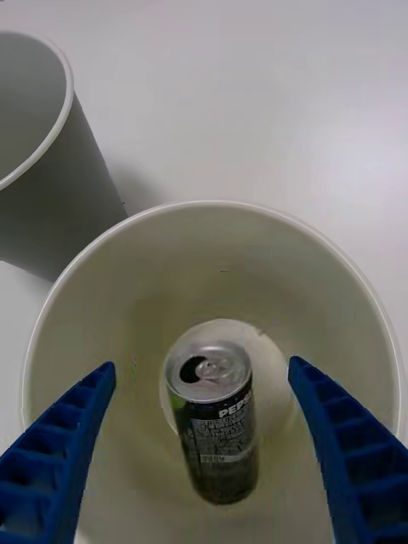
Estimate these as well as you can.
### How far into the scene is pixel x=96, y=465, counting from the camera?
Around 21.8 cm.

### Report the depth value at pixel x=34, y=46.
Around 31.5 cm.

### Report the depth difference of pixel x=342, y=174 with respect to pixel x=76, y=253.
Around 8.4 cm.

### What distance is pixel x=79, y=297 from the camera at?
Around 22.9 cm.

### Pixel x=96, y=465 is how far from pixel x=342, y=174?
Around 45.6 cm.

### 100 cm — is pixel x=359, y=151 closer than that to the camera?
Yep.

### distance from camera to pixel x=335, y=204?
Around 45.5 cm.

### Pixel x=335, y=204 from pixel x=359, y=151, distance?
Around 9.7 cm.

